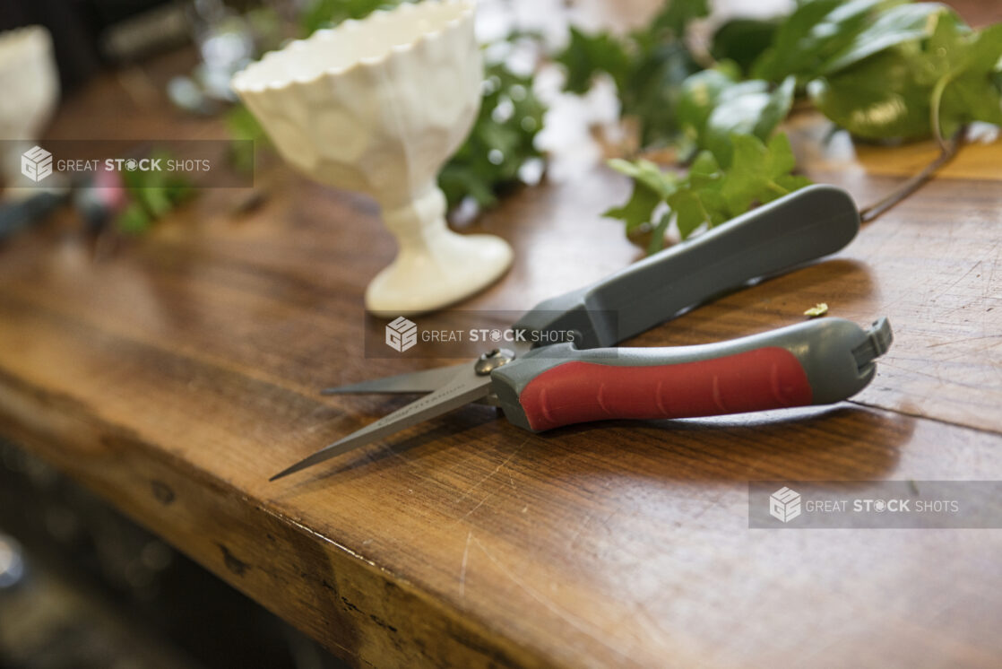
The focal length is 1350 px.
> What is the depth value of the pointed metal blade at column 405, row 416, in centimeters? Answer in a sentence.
In this image, the depth of the pointed metal blade at column 405, row 416 is roughly 37.1 centimeters.
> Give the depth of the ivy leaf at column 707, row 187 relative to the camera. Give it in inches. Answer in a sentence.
The range from the camera to the ivy leaf at column 707, row 187 is 16.8 inches.
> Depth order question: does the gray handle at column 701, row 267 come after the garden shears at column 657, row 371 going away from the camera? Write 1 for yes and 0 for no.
1
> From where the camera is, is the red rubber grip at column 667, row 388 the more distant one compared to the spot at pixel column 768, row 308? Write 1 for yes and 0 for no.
0
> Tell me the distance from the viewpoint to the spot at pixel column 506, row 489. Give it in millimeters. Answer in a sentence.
The spot at pixel column 506, row 489 sits 356 millimeters from the camera.
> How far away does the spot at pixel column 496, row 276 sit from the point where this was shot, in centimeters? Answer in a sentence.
The z-distance from the camera to the spot at pixel column 496, row 276 is 47.9 centimeters.
